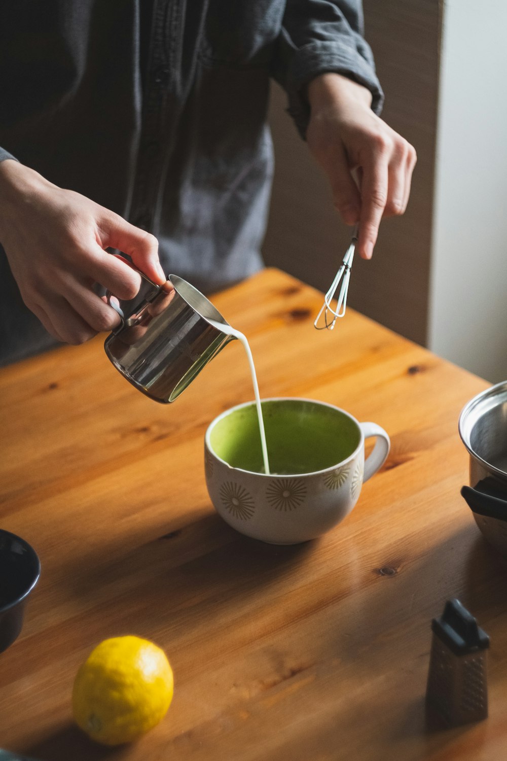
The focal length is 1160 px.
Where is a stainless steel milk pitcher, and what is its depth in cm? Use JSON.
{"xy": [165, 337], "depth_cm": 84.1}
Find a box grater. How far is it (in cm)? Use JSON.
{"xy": [458, 666], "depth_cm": 72.7}
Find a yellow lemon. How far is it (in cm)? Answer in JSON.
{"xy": [122, 690], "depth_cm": 73.5}
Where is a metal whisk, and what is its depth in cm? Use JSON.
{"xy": [333, 287], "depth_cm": 95.2}
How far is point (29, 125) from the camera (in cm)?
110.8
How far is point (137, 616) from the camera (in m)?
0.839
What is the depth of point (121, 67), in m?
1.121
